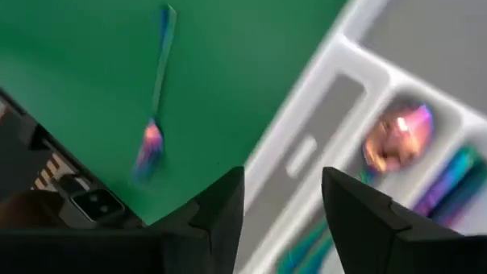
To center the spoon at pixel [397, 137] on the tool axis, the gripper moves 4 in to the right and 1 in down.
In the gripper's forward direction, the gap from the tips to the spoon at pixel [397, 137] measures 4 in.
